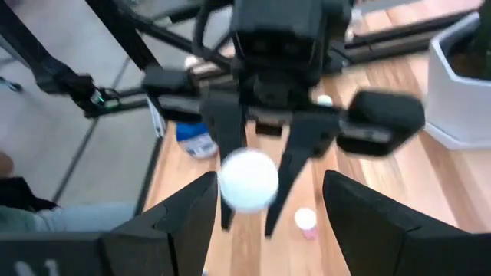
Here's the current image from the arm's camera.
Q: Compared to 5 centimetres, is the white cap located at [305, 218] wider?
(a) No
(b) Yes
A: (a)
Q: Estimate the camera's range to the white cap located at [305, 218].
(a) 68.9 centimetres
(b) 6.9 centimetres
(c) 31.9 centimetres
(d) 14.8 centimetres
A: (c)
